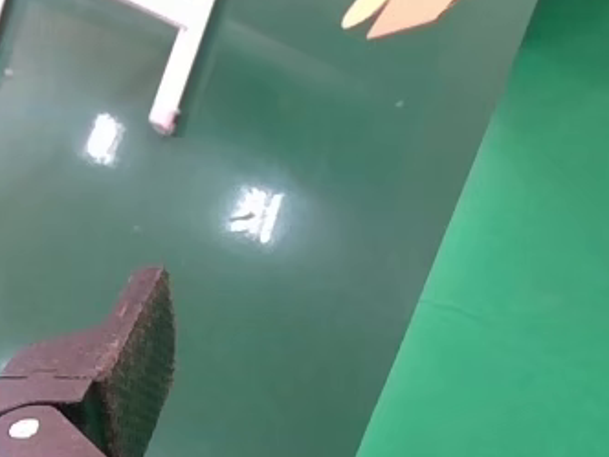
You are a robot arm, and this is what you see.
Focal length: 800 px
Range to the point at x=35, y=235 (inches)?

Approx. 67 inches.

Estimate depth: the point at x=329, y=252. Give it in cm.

Approx. 120 centimetres.

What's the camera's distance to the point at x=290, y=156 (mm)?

Approx. 1282 millimetres.

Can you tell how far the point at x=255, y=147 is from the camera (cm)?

Approx. 134 centimetres.

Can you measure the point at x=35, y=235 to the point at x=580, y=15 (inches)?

Approx. 60 inches.

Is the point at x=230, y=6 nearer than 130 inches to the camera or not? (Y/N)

Y.

